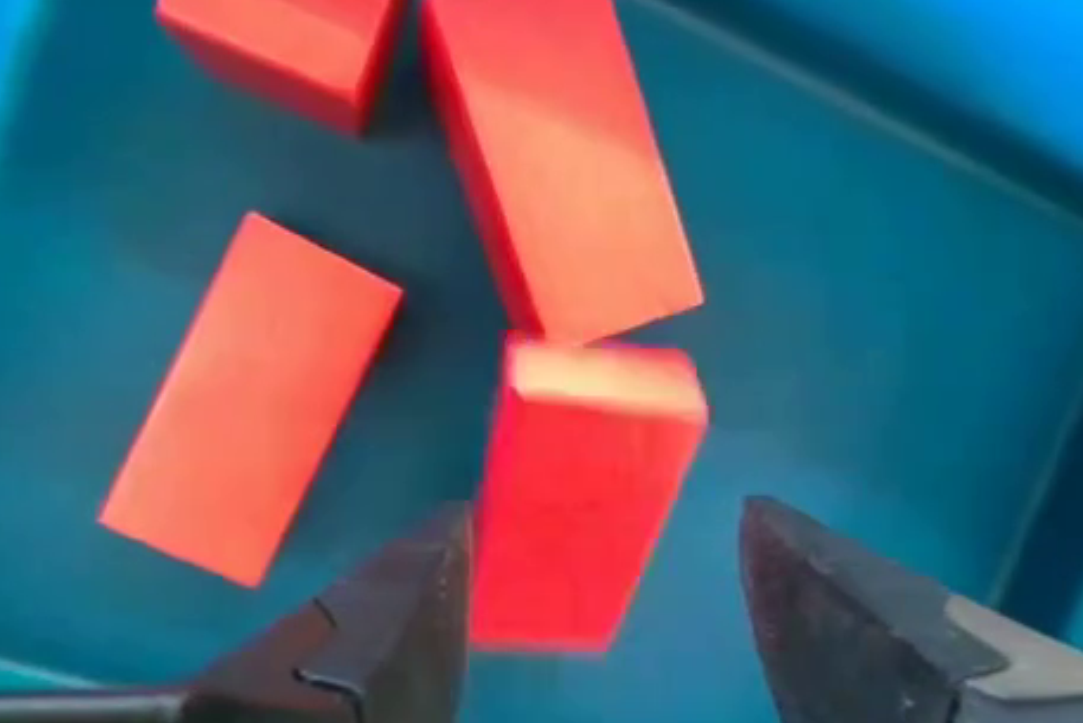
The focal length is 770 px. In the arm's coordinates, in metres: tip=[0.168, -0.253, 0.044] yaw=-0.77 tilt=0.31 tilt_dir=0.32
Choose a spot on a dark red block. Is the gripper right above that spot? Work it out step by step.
Dark red block: pixel (584, 491)
Where the gripper would land: (599, 511)
Error right in the image ≈ -0.003 m
Error up in the image ≈ 0.003 m
Image right, in the arm's axes = (cos(yaw), sin(yaw)) = (cos(-0.77), sin(-0.77)) = (0.718, -0.696)
Image up, in the arm's axes = (-sin(yaw), cos(yaw)) = (0.696, 0.718)
Move = error right · image right + error up · image up = -0.003 · (0.718, -0.696) + 0.003 · (0.696, 0.718) = (0.000, 0.004) m
Goal = tip + move = (0.168, -0.253) + (0.000, 0.004) = (0.168, -0.249) m
Length of the move = √(0.000² + 0.004²) = 0.004 m
Lined up (within 0.02 m)? 0.004 < 0.02, so yes
